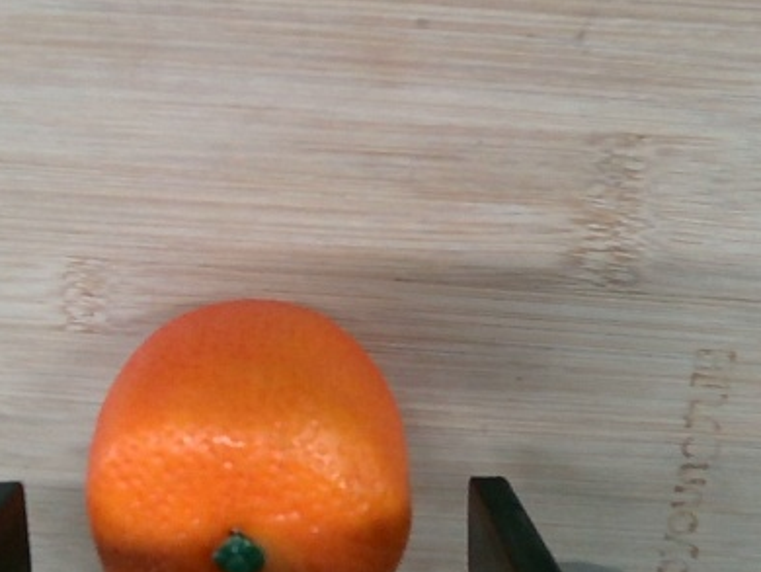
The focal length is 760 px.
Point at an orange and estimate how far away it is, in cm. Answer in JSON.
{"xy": [250, 481], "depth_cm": 13.2}
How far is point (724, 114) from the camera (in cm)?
17.0
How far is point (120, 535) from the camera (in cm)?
13.7
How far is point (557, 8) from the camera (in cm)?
16.6
